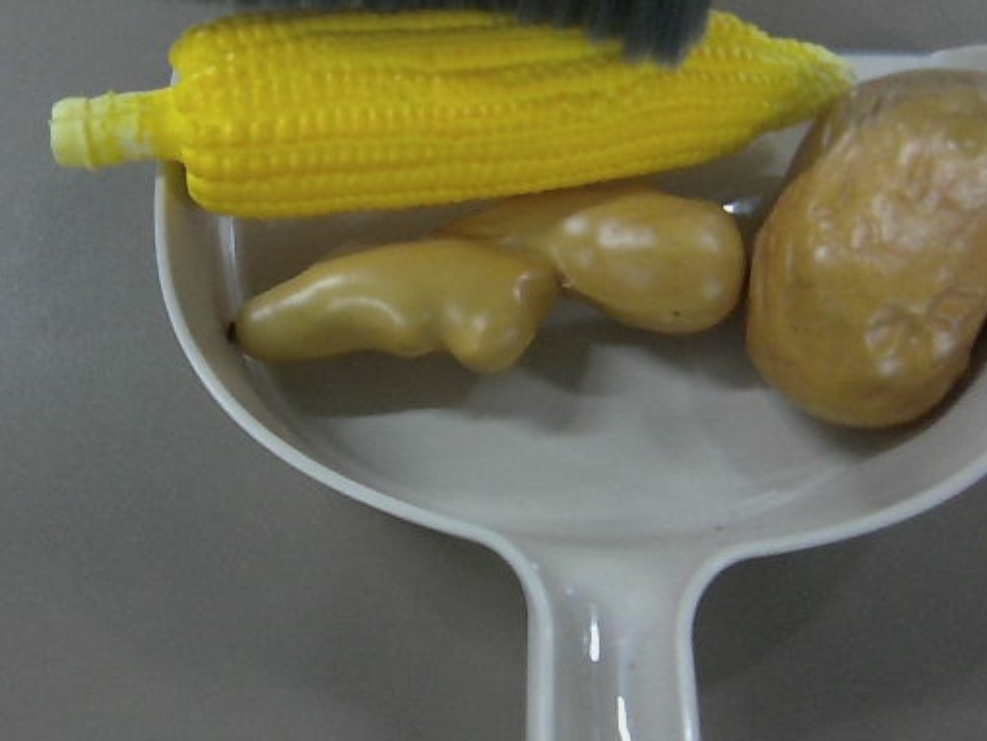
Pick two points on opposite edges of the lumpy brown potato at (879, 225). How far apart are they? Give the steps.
Physical size ≈ 8.5 cm
Edges: (879, 80), (879, 427)
Apparent size = 427 - 80 = 347 px
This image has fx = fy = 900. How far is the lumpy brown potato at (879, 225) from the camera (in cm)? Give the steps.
Depth = focal length * physical size / apparent size = 900 * 8.5 / 347 = 22.0 cm
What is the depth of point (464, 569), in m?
0.244
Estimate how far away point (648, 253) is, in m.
0.227
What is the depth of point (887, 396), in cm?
21.1
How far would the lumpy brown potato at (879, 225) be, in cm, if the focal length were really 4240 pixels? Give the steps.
Depth = focal length * physical size / apparent size = 4240 * 8.5 / 347 = 103.9 cm
